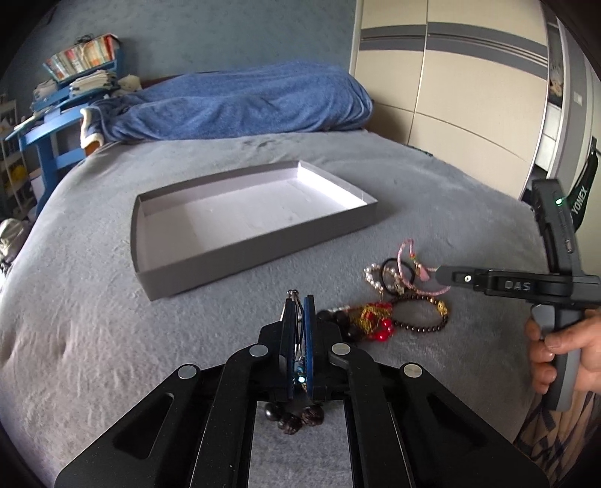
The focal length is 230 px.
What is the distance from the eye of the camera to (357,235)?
0.947 feet

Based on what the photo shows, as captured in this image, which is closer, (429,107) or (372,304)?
(372,304)

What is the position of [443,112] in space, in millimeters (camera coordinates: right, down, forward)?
(901, -859, 1064)

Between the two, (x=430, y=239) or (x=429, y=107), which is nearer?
(x=430, y=239)

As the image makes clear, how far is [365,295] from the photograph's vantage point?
0.208 meters

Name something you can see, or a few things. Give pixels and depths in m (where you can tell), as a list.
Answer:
- grey tray (262, 247): 0.217 m
- brown bead bracelet (424, 317)
- grey bedspread (94, 319)
- blue blanket (244, 101): 0.834 m
- dark bead string (293, 418)

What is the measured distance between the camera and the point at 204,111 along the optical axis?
785mm

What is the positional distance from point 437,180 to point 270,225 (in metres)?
0.509

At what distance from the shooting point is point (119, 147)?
624mm

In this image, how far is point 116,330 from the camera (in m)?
0.146

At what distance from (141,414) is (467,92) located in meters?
1.621

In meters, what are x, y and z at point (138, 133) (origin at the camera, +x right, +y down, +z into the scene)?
(-0.661, -0.469, 0.686)

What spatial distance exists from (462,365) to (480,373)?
23mm

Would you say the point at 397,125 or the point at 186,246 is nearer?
the point at 186,246

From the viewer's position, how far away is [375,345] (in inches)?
6.52

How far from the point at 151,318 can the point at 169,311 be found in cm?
1.9

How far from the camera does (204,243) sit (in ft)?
0.819

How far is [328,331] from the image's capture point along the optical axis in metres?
0.085
